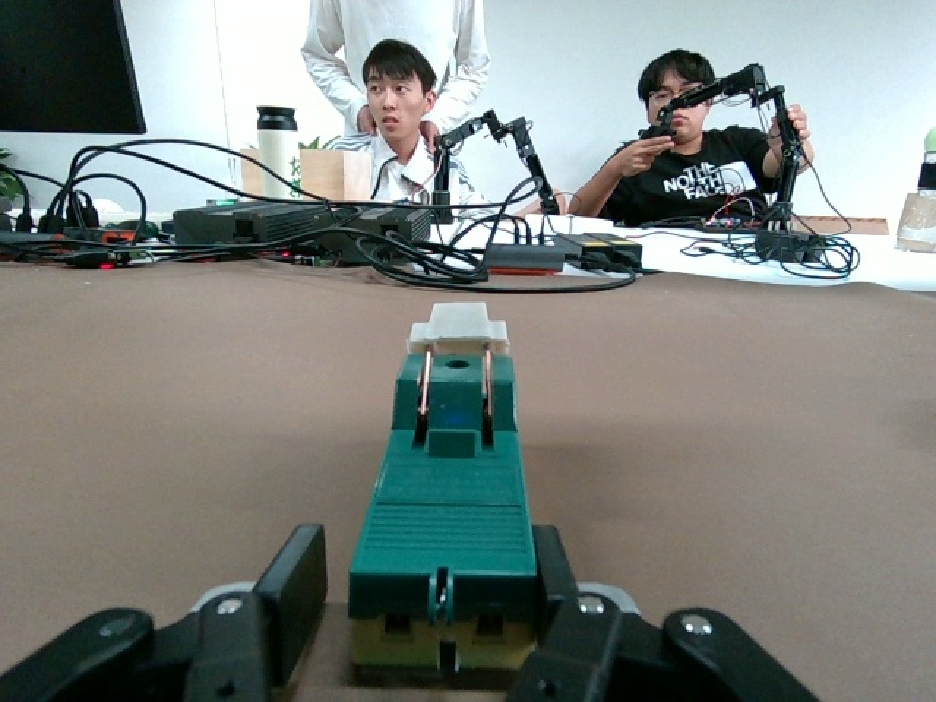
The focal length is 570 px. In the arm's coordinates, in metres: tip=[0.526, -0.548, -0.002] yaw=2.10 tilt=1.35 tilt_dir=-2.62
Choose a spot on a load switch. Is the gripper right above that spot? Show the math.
Load switch: pixel (446, 484)
Spot straight below the gripper: (436, 572)
Error right in the picture: about 0.003 m
Error up in the picture: about 0.004 m
Picture right, in the arm's axes = (cos(yaw), sin(yaw)) = (cos(2.10), sin(2.10)) = (-0.505, 0.863)
Picture up, in the arm's axes = (-sin(yaw), cos(yaw)) = (-0.863, -0.505)
Move = error right * picture right + error up * picture up = 0.003 * (-0.505, 0.863) + 0.004 * (-0.863, -0.505) = (-0.005, 0.001) m
New position = tip + move = (0.526, -0.548) + (-0.005, 0.001) = (0.521, -0.547) m
Length of the move = sqrt((-0.005)^2 + 0.001^2) = 0.005 m
Lined up (within 0.02 m)? 0.005 < 0.02, so yes
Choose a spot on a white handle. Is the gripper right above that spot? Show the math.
White handle: pixel (457, 331)
Spot straight below the gripper: (436, 572)
Error right in the picture: about 0.003 m
Error up in the picture: about 0.073 m
Picture right, in the arm's axes = (cos(yaw), sin(yaw)) = (cos(2.10), sin(2.10)) = (-0.505, 0.863)
Picture up, in the arm's axes = (-sin(yaw), cos(yaw)) = (-0.863, -0.505)
Move = error right * picture right + error up * picture up = 0.003 * (-0.505, 0.863) + 0.073 * (-0.863, -0.505) = (-0.065, -0.034) m
New position = tip + move = (0.526, -0.548) + (-0.065, -0.034) = (0.461, -0.582) m
Length of the move = sqrt((-0.065)^2 + (-0.034)^2) = 0.073 m
Lined up (within 0.02 m)? 0.073 >= 0.02, so no
